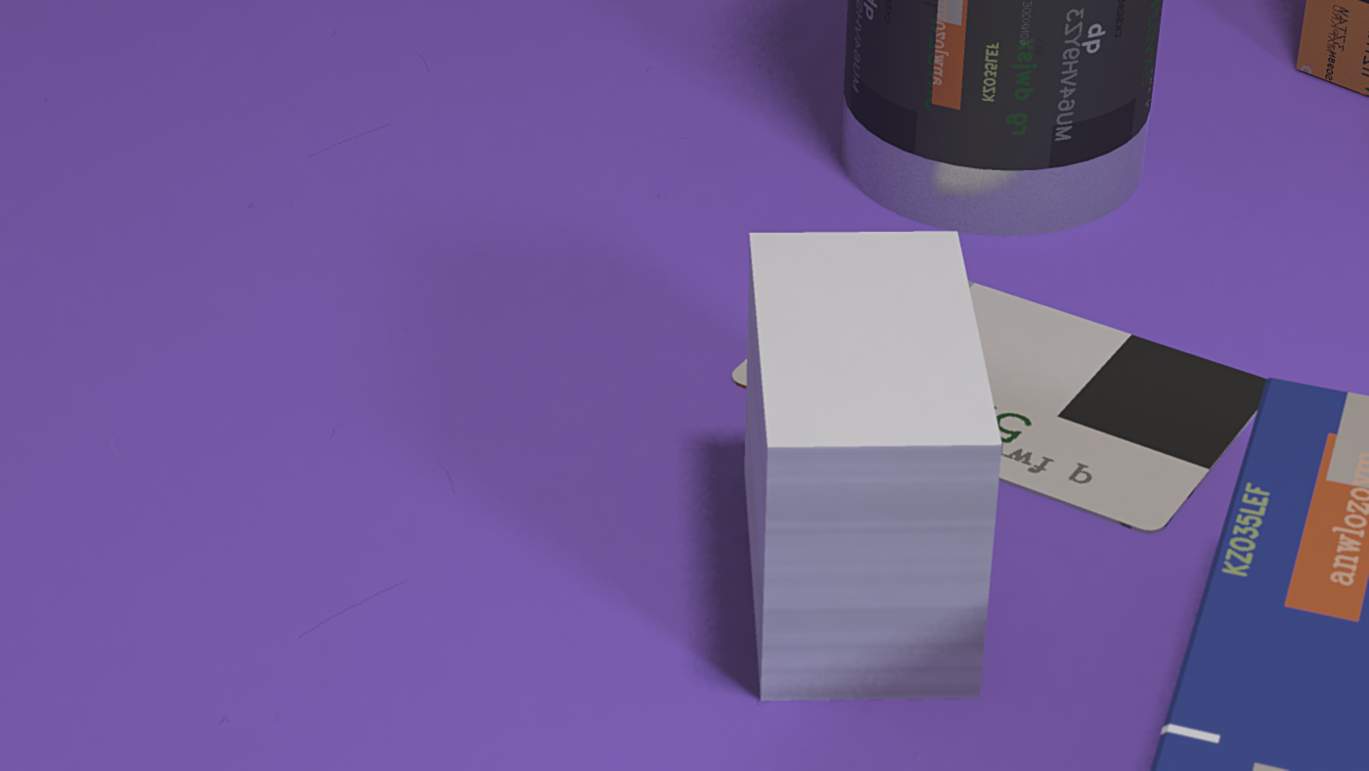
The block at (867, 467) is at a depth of 38.8 centimeters.
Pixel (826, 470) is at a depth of 38.8 centimeters.
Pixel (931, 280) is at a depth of 42.3 centimeters.
